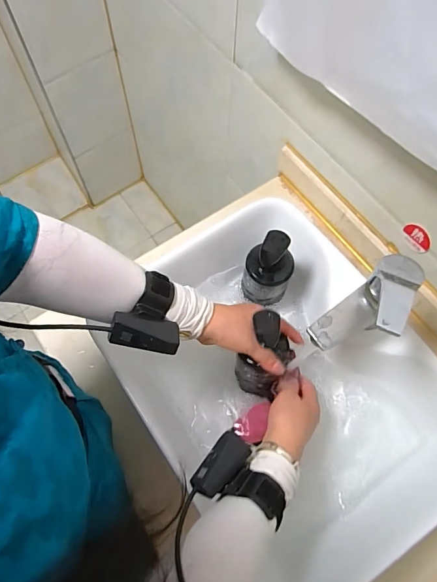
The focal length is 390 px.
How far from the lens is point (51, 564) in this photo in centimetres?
20.3

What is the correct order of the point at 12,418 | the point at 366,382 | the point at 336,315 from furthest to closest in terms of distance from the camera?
the point at 366,382, the point at 336,315, the point at 12,418

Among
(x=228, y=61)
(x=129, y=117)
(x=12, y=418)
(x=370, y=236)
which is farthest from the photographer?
(x=129, y=117)

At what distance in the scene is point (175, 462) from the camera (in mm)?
464

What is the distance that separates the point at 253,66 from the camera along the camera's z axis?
0.74 m

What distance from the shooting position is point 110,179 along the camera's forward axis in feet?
5.21

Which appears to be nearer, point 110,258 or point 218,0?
point 110,258

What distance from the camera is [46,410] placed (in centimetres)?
26.9

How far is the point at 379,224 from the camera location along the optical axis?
67.2 centimetres

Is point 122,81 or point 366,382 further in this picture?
point 122,81

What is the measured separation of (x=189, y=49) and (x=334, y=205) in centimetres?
48.0

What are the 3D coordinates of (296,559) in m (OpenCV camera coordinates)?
(0.099, 0.345, 0.483)

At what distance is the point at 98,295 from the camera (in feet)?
1.25

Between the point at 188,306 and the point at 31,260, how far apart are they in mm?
173

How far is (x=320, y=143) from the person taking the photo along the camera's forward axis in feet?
2.32

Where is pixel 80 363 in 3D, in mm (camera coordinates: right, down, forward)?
(-237, 126, 644)

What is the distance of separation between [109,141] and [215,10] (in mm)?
800

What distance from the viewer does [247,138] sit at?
0.90 m

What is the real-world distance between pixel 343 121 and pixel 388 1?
225mm

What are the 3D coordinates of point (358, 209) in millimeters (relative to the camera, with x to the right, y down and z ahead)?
(237, -136, 699)

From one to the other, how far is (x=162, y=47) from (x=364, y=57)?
0.66 metres

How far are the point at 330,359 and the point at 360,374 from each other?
0.05 m

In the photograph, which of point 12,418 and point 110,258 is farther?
point 110,258
